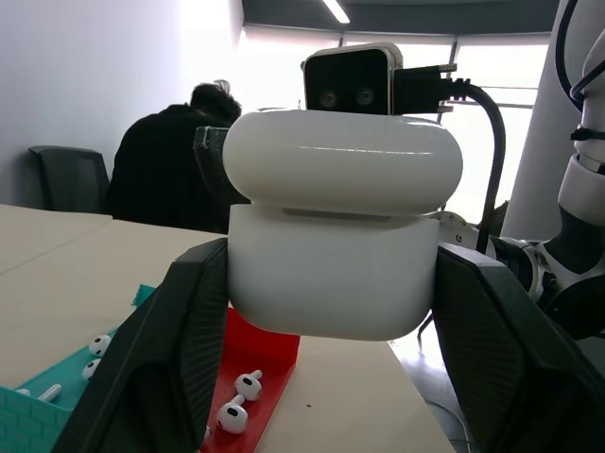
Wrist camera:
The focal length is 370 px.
Between the point at <527, 260> and the point at <406, 212>, the one lying at greater depth is the point at <527, 260>.
Checking the point at <383, 90> against the point at <242, 259>, the one with less depth is the point at <242, 259>.
The camera's distance to the point at <371, 339> comes out to 9.0 cm.
